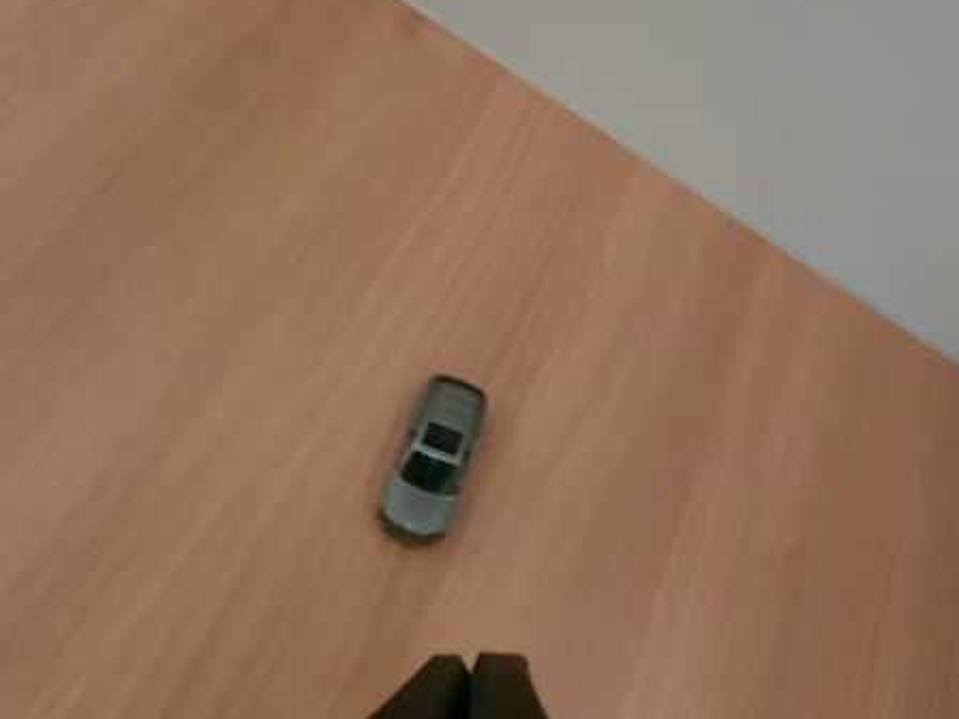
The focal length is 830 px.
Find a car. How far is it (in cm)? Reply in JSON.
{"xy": [420, 499], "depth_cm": 30.1}
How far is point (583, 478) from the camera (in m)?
0.349
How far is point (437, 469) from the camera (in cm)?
30.2
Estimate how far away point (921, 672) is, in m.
0.387
